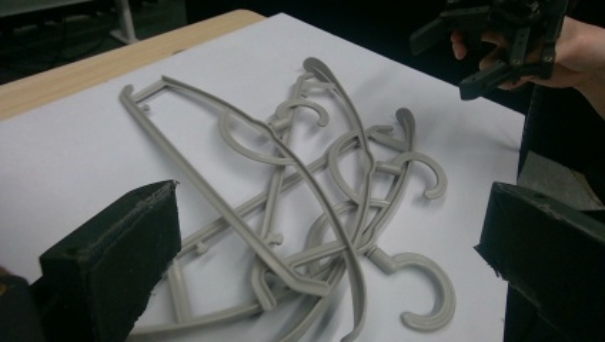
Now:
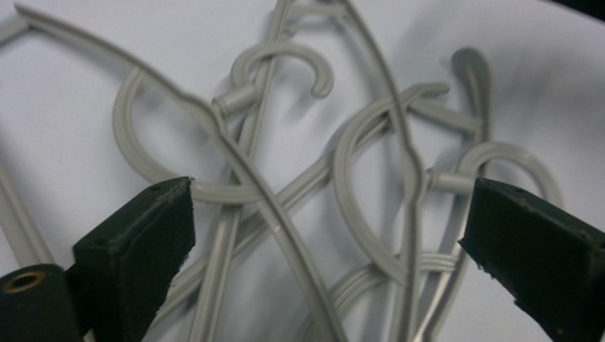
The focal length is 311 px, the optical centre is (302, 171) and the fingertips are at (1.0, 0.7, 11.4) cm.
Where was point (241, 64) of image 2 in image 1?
[280, 109]
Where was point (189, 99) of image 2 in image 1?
[256, 122]
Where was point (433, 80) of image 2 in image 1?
[384, 124]
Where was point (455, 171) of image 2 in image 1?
[391, 163]
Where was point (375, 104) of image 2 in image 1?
[351, 132]
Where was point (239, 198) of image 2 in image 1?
[285, 162]
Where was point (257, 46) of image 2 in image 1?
[287, 101]
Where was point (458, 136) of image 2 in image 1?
[397, 152]
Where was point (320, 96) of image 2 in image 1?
[322, 125]
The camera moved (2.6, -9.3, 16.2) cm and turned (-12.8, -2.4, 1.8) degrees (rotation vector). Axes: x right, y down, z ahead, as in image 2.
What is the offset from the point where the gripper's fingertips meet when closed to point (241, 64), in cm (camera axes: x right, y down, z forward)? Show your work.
Same point in image 1: (280, 109)
Lens distortion: small
Without the rotation = (280, 109) rotated by (12.8, 2.4, -1.8) degrees = (289, 33)
Parallax in x = 289 − 241 = 48 px
Pixels from centre = 289 − 302 = -13 px
Depth = (focal length × move right − pixels from centre × move ahead) ÷ parallax = (311 × 2.6 − (-13) × 16.2) ÷ 48 = (808.6 − (-210.6)) ÷ 48 = 1019.2 ÷ 48 = 21.2 cm
Right of the camera = (x − centre x) × depth ÷ focal length = (241 − 302) × 21.2 ÷ 311 = -4.2 cm
Down from the camera = (y − centre y) × depth ÷ focal length = (64 − 171) × 21.2 ÷ 311 = -7.3 cm
Offset = (right, down, depth) − fingertips = (-4.2, -7.3, 21.2) − (1.0, 0.7, 11.4) = (-5.2, -8.0, 9.8) cm
If I closed now, would that point be between the fingertips? no
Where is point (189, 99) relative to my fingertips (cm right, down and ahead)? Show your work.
Same point in image 1: (256, 122)
Lens distortion: small
Without the rotation = (256, 122) rotated by (12.8, 2.4, -1.8) degrees = (264, 49)
Parallax in x = 264 − 189 = 75 px
Pixels from centre = 264 − 302 = -38 px
Depth = (focal length × move right − pixels from centre × move ahead) ÷ parallax = (311 × 2.6 − (-38) × 16.2) ÷ 75 = (808.6 − (-615.6)) ÷ 75 = 1424.2 ÷ 75 = 19.0 cm
Right of the camera = (x − centre x) × depth ÷ focal length = (189 − 302) × 19.0 ÷ 311 = -6.9 cm
Down from the camera = (y − centre y) × depth ÷ focal length = (99 − 171) × 19.0 ÷ 311 = -4.4 cm
Offset = (right, down, depth) − fingertips = (-6.9, -4.4, 19.0) − (1.0, 0.7, 11.4) = (-7.9, -5.1, 7.6) cm
If I closed now, would that point be between the fingertips? no
